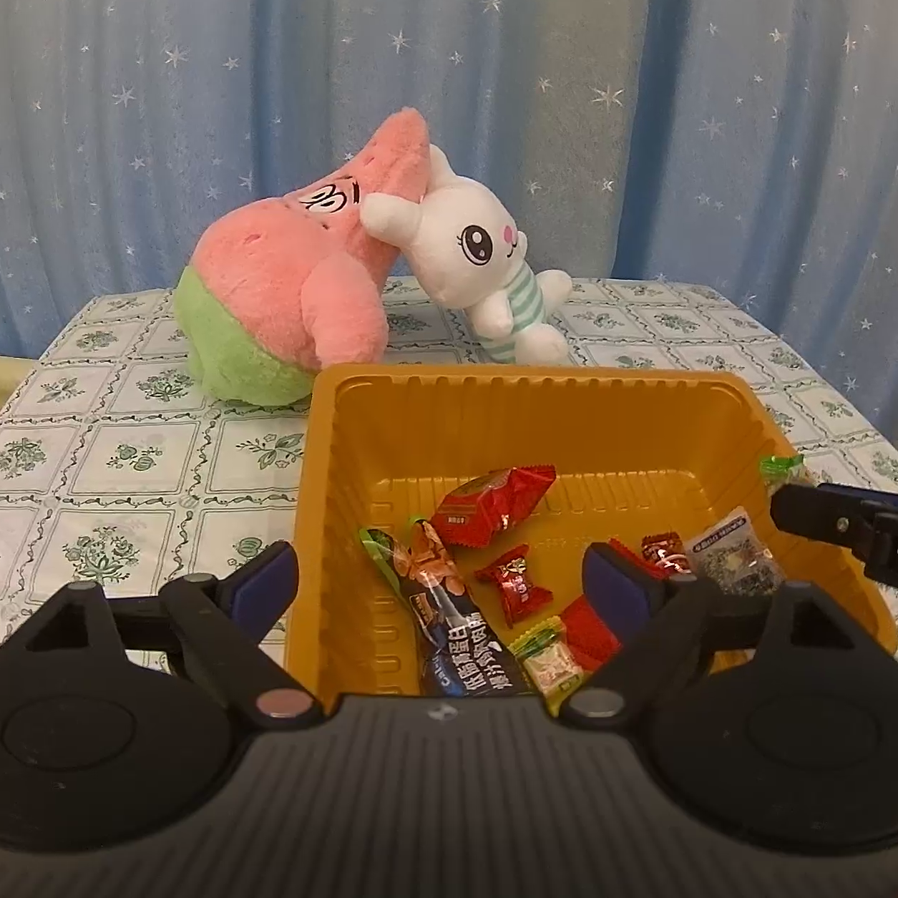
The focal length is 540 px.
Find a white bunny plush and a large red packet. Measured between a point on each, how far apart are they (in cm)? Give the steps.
White bunny plush: at (461, 243), depth ≈ 35.0 cm
Large red packet: at (493, 502), depth ≈ 26.5 cm
Offset across the image ≈ 16.2 cm
Depth offset = 35.0 - 26.5 = 8.5 cm
Straight-line distance = sqrt(offset across the image^2 + depth offset^2) = sqrt(16.2^2 + 8.5^2) = 18.3 cm
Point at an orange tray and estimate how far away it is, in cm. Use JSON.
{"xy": [644, 450], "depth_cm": 32.4}
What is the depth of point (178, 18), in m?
0.48
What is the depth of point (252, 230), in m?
0.32
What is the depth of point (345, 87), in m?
0.55
